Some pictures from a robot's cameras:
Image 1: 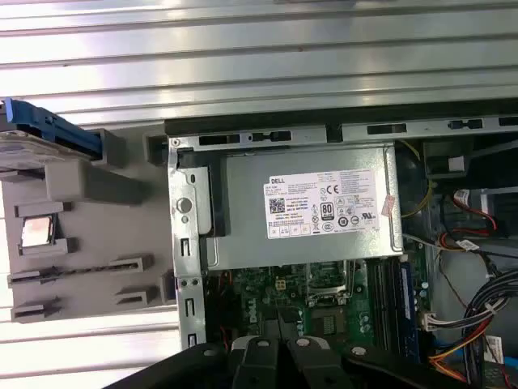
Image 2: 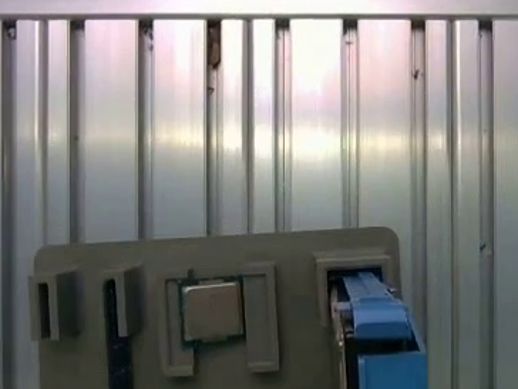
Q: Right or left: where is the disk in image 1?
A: left
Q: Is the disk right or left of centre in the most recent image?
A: right
